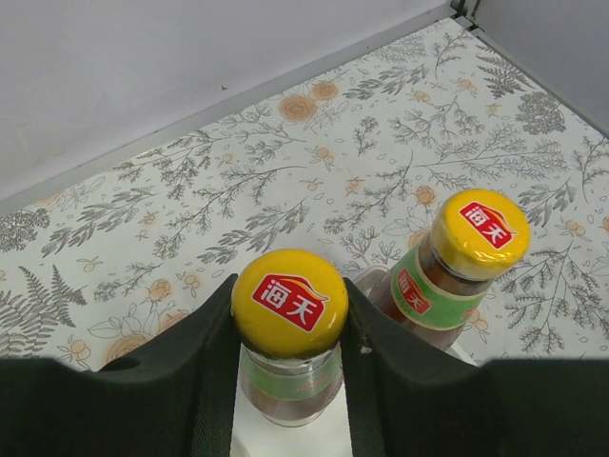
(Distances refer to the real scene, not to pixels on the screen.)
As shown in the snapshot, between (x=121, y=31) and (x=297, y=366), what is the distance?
330 millimetres

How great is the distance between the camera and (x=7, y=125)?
334 millimetres

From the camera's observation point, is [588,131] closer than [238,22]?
No

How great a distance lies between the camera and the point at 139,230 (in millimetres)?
359

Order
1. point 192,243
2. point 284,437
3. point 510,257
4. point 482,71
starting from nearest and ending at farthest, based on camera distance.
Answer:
point 510,257 < point 284,437 < point 192,243 < point 482,71

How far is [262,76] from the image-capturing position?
45.8 cm

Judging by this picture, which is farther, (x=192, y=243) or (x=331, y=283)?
(x=192, y=243)

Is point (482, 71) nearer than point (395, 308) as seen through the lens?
No

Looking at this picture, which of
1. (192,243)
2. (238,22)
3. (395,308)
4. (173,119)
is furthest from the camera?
(173,119)

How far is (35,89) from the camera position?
326mm

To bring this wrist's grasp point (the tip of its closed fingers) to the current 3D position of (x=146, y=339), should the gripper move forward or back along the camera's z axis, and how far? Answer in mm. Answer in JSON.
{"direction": "forward", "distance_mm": 164}

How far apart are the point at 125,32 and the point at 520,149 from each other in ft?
1.266

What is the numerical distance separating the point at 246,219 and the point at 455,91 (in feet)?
0.910

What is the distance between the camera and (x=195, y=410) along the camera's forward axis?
73mm

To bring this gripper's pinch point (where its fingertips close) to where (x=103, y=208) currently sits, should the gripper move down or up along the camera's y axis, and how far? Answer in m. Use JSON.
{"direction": "up", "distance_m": 0.039}

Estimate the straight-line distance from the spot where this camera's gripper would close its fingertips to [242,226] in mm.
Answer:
223

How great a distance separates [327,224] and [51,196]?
0.257m

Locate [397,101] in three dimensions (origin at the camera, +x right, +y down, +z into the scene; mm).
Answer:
(101, -138, 447)

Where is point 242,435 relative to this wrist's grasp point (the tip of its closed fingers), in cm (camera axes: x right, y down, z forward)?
(-3.9, 12.3, 13.1)

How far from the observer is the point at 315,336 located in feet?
0.358

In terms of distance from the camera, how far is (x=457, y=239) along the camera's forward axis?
14.3cm

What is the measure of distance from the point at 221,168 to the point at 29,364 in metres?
0.373

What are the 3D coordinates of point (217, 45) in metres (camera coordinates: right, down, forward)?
(-0.084, -0.177, 0.395)

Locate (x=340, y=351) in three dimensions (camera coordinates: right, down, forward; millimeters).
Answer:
(12, 41, 137)

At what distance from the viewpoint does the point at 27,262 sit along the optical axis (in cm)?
34.1

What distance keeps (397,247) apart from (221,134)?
0.208 metres

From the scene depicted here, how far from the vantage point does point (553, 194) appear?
0.392 meters
